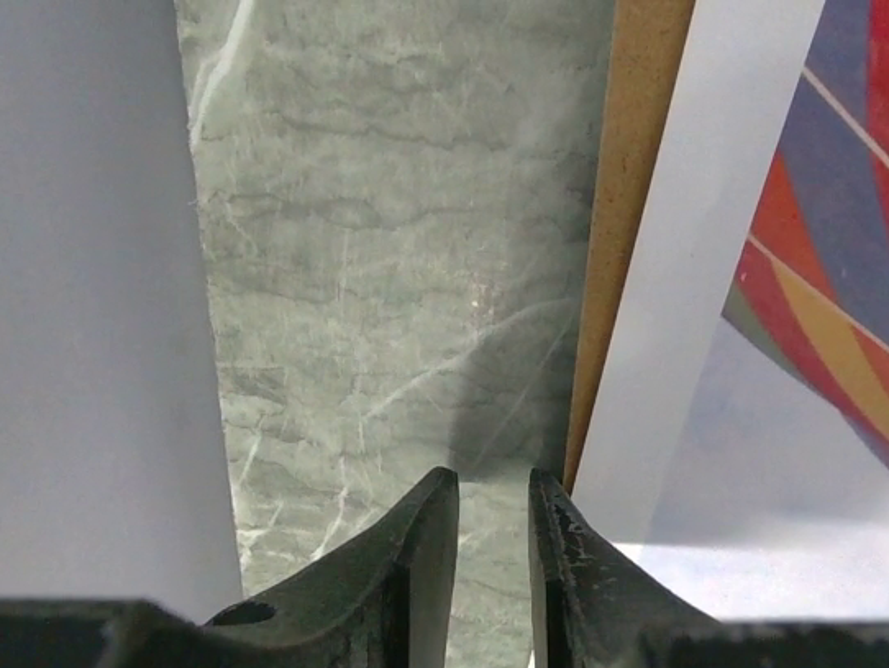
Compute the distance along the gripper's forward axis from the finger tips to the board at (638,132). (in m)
0.020 m
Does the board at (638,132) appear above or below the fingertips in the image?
above
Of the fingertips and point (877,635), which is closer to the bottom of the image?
point (877,635)
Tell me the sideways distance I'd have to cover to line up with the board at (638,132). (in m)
0.024 m to the right
